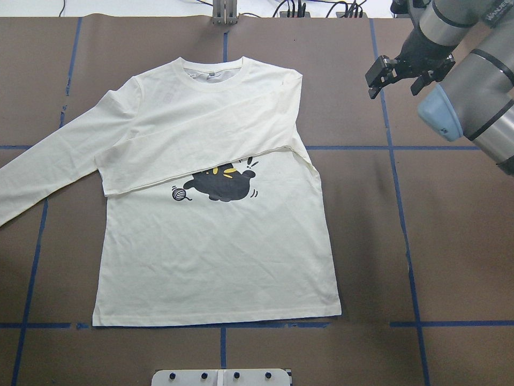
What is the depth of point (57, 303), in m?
0.77
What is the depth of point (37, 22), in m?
1.03
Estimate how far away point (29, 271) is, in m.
0.79
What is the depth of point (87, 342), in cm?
74.1
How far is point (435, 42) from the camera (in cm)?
59.2
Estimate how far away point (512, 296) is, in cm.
78.8
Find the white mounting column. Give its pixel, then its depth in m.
(252, 377), 0.711 m
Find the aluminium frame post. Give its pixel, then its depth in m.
(225, 12), 0.991 m
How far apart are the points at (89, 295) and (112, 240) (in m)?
0.12
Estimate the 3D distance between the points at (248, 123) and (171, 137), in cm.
19.1
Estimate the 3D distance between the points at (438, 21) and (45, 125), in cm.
84.8
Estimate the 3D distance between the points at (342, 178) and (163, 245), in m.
0.43
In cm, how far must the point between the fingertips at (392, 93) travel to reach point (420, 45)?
16.1
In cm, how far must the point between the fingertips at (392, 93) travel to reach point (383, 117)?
17.7
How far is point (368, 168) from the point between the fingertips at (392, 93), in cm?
19.0
